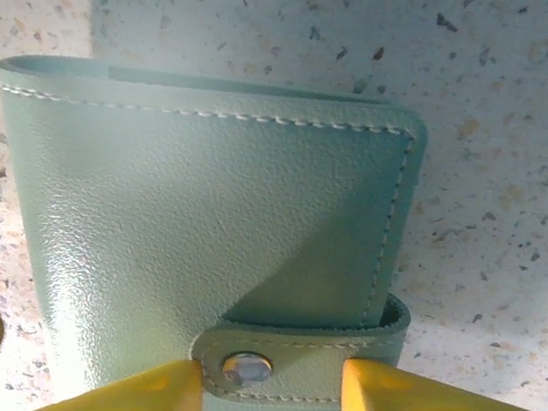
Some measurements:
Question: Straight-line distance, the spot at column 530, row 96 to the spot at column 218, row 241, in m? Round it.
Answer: 0.06 meters.

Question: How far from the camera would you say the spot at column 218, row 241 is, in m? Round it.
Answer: 0.08 meters.

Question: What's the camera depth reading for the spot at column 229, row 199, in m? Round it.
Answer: 0.08 meters.

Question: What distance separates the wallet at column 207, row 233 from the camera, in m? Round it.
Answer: 0.08 meters.

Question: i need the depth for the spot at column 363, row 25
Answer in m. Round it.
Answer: 0.08 meters.

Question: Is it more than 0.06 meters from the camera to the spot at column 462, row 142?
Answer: Yes.

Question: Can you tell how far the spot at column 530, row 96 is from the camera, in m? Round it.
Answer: 0.08 meters.

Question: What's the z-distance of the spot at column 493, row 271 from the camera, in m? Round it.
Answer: 0.10 meters.

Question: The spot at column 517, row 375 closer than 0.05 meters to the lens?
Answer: No.

